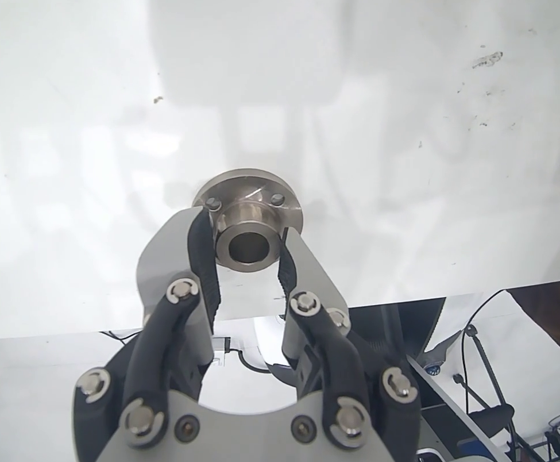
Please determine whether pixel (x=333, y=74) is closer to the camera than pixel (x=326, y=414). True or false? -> false
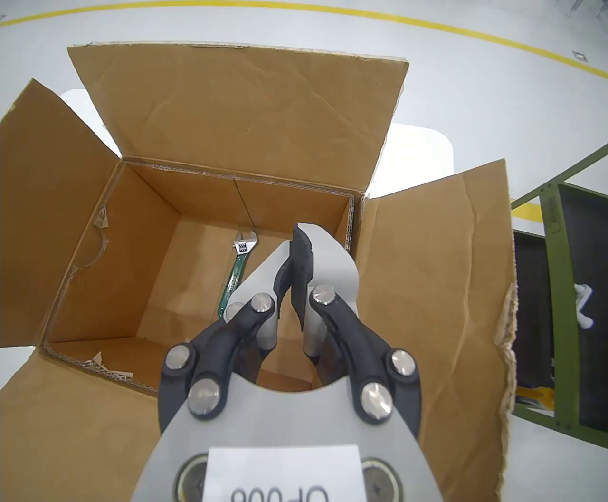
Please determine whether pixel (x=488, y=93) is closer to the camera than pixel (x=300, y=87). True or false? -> false
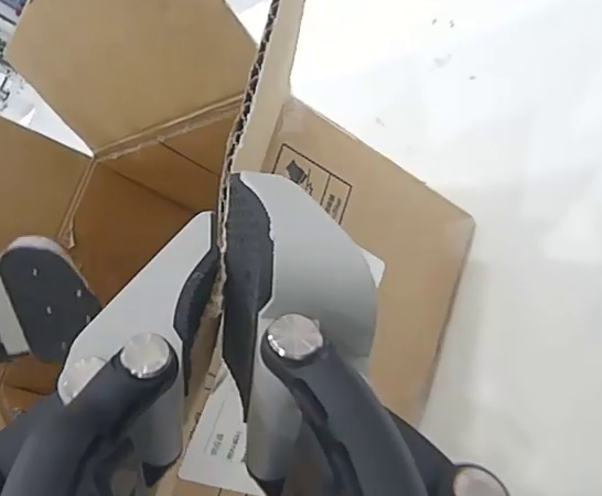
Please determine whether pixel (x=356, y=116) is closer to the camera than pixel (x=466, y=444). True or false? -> false
